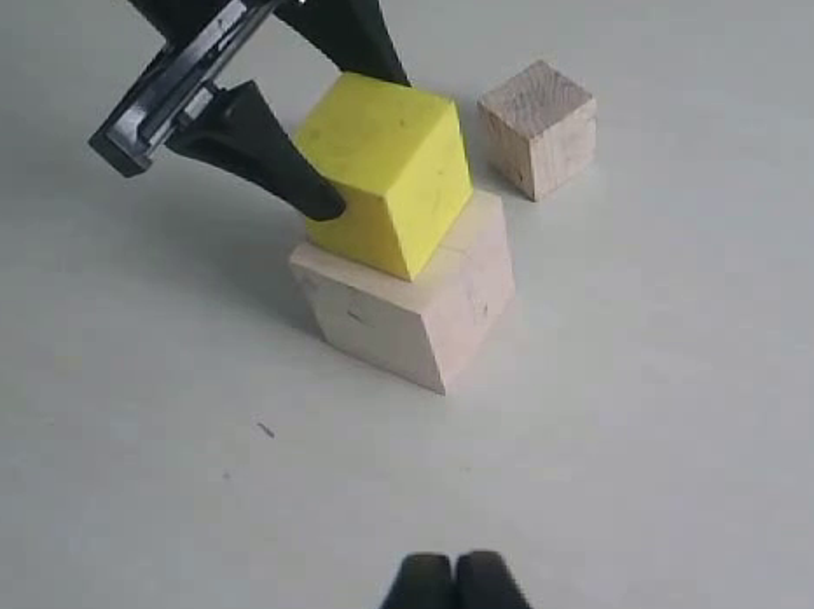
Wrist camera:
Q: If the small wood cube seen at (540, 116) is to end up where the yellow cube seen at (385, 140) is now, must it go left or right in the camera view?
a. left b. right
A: a
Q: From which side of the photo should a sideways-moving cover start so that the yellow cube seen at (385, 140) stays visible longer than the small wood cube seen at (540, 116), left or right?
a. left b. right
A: b
